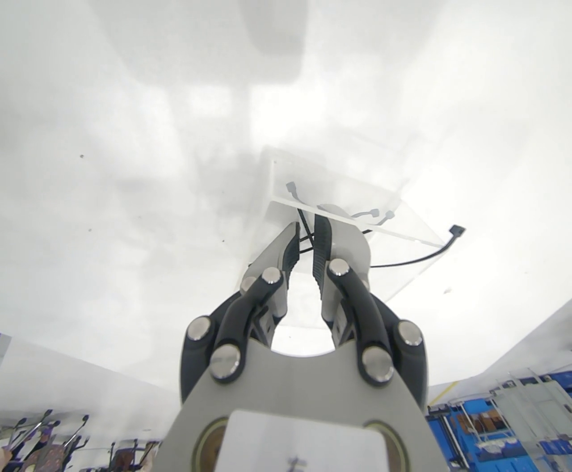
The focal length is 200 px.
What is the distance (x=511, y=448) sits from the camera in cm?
284.6

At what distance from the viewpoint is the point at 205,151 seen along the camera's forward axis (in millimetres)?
100

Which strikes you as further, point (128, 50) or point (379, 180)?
point (379, 180)

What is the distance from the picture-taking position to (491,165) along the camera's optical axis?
12.1cm

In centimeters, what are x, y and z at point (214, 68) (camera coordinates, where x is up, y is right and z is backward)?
(6.2, -3.6, -8.1)

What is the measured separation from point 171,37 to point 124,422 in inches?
179.99

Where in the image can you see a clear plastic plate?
(401, 209)

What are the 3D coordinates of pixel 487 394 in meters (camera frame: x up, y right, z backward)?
(-2.915, 3.098, -3.328)

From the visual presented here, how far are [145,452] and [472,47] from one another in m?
5.29

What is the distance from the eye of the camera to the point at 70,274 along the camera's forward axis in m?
0.14

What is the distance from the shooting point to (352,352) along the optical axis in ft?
0.20

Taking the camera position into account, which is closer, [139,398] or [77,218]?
[77,218]

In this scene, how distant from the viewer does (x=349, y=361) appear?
0.193 ft

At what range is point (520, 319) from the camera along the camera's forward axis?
10.85 inches

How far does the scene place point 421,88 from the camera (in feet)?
0.30

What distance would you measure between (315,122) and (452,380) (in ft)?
2.10

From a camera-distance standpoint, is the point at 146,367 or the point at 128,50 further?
the point at 146,367

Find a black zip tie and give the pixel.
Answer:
[457,230]

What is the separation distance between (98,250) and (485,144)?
24.7 cm
